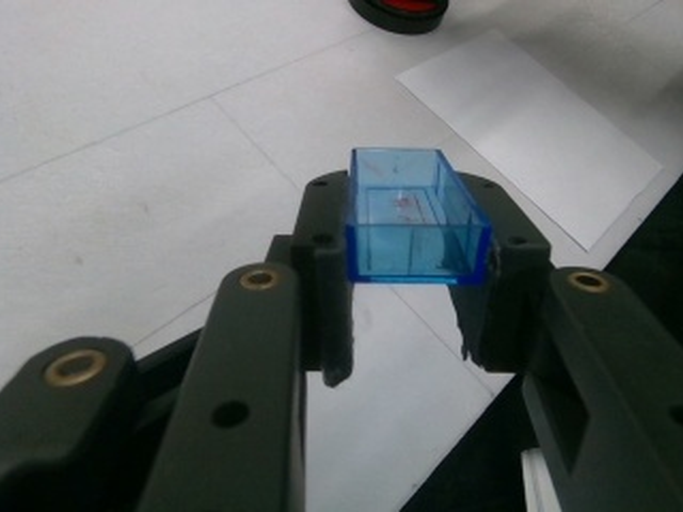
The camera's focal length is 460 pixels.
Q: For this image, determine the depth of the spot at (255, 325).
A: 0.069 meters
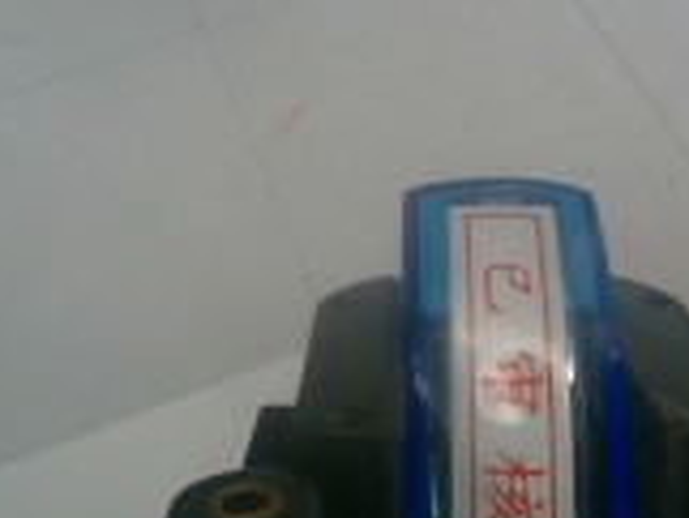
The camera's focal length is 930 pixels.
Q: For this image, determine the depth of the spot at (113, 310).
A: 0.208 meters
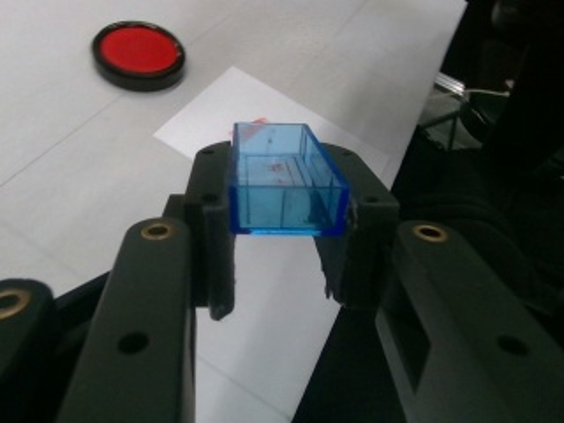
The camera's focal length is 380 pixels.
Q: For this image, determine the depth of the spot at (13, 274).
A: 0.179 meters
